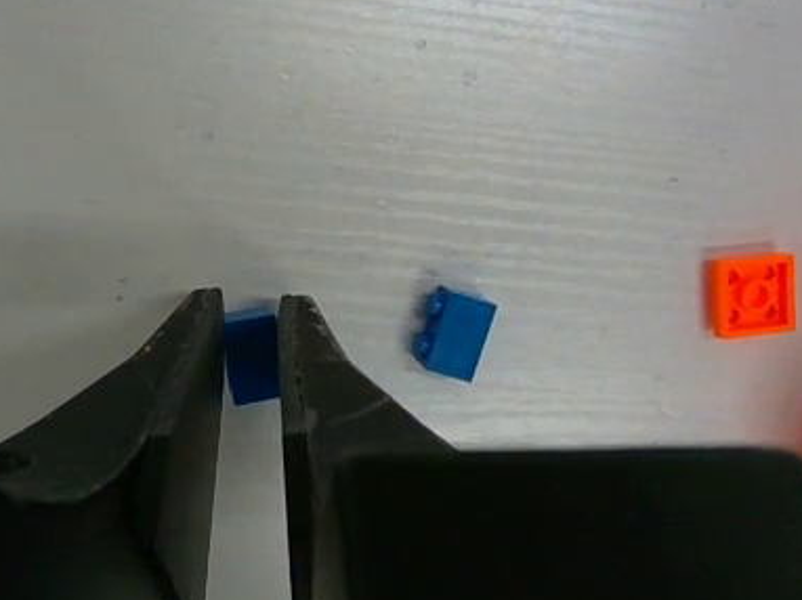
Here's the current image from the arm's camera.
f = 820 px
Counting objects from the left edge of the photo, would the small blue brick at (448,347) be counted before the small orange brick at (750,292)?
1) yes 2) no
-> 1
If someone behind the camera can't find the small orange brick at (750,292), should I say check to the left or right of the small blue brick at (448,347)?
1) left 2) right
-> 2
